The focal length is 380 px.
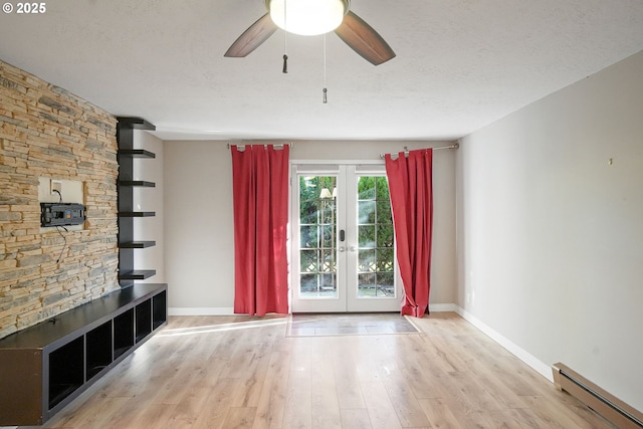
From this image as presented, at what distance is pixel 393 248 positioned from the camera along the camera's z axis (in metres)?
5.23

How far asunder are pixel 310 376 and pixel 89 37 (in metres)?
2.89

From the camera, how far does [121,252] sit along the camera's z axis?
3854 mm

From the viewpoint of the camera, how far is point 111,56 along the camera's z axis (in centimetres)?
235

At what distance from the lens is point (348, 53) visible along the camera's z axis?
232 centimetres

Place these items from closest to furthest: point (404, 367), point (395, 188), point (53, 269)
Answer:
point (53, 269) < point (404, 367) < point (395, 188)

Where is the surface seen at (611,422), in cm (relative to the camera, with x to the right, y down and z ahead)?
(192, 138, 249)

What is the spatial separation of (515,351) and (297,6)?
367cm

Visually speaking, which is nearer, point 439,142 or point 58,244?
point 58,244

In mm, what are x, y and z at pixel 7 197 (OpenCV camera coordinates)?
(-2025, -110, 2426)

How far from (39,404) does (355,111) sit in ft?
10.6

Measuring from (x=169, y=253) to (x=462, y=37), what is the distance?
440cm

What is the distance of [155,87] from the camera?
2945mm

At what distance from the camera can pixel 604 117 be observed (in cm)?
259

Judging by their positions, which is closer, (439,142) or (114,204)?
(114,204)

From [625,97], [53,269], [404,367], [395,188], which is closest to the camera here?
[625,97]

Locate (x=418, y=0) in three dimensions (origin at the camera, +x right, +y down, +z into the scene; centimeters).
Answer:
(44, -98, 172)

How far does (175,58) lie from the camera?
238 centimetres

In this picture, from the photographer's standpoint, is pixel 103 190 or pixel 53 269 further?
pixel 103 190

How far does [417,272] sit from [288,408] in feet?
9.33

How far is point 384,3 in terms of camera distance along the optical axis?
1.75 m

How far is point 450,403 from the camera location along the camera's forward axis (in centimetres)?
277

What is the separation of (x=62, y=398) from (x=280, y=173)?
3.29 m
